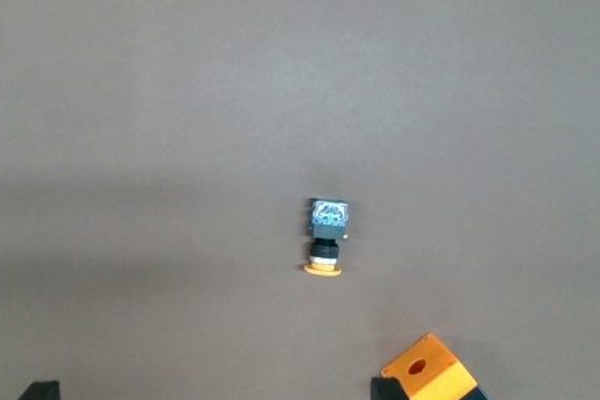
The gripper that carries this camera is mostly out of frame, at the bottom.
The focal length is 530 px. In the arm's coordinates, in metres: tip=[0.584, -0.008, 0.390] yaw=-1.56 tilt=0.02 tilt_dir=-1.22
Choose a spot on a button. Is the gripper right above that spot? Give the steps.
Button: at (325, 237)
Going straight down, the gripper lands at: (228, 213)
Offset right in the image ≈ 0.100 m
Offset up in the image ≈ -0.023 m
Image right, in the arm's axes = (cos(yaw), sin(yaw)) = (cos(-1.56), sin(-1.56)) = (0.011, -1.000)
Image up, in the arm's axes = (-sin(yaw), cos(yaw)) = (1.000, 0.011)
Move = offset right × image right + offset up × image up = 0.100 × (0.011, -1.000) + (-0.023) × (1.000, 0.011) = (-0.022, -0.100) m
Goal = tip + move = (0.584, -0.008) + (-0.022, -0.100) = (0.562, -0.108) m
Length of the move = √((-0.022)² + (-0.100)²) = 0.102 m
Lined up (within 0.02 m)? 0.102 ≥ 0.02, so no
